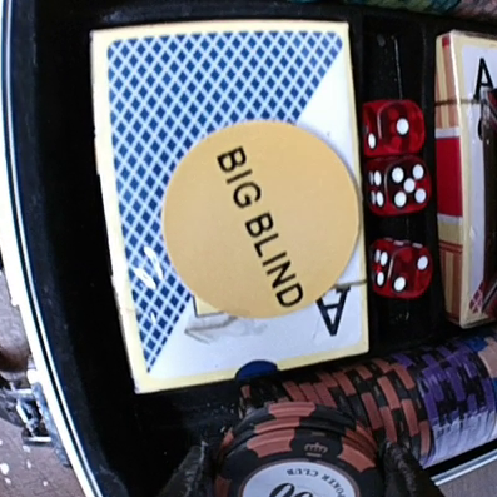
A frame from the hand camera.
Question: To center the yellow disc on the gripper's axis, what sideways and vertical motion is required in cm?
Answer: left by 0.8 cm and up by 5.2 cm

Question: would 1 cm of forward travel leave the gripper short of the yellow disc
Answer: yes

